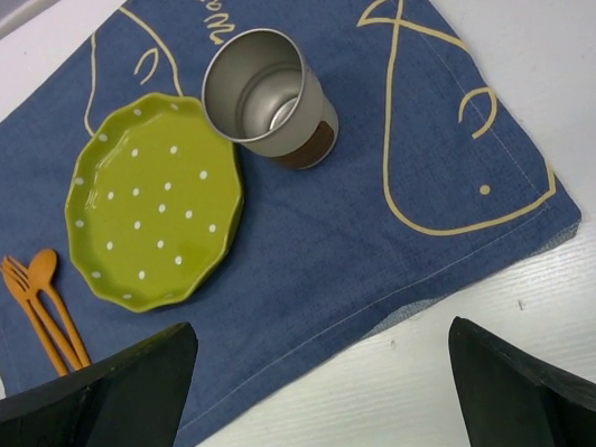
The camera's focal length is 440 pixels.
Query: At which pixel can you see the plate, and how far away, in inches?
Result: column 156, row 203, 15.8 inches
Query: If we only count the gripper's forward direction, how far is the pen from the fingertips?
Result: not in view
